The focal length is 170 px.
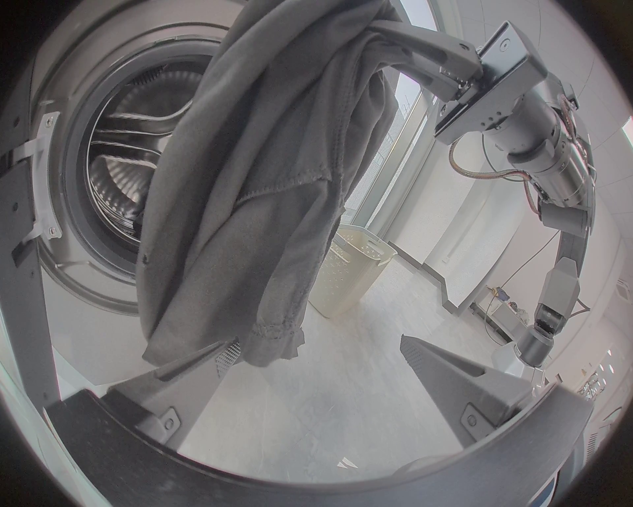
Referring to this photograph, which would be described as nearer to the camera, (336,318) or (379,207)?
(336,318)

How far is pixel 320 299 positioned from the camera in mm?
732

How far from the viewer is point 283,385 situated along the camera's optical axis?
0.418 m

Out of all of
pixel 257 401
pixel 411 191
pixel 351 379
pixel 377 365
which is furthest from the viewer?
pixel 411 191

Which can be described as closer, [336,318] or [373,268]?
[373,268]

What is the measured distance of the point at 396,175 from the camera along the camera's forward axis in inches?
72.38

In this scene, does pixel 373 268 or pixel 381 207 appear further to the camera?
pixel 381 207

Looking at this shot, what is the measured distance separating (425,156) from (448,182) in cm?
43.7

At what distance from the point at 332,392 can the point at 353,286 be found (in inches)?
15.10

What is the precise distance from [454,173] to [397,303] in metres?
1.880

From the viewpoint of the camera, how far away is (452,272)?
1900 millimetres

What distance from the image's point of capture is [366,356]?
0.632 metres

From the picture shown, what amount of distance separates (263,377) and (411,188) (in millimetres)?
2466

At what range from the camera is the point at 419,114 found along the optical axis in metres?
1.409

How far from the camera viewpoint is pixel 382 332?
80.2cm

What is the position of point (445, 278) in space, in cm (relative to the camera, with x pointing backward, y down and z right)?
(-203.6, 36.6, 183.6)

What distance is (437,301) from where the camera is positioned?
5.023 feet

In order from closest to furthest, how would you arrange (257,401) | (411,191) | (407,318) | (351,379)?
(257,401) < (351,379) < (407,318) < (411,191)

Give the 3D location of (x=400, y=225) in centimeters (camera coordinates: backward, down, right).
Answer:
(-220.5, -37.4, 118.6)

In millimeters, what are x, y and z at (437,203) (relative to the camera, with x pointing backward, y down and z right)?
(-1866, -643, 1589)

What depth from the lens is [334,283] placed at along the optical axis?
2.199ft

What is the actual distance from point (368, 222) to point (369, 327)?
61.56 inches

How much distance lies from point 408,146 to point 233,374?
7.633 feet
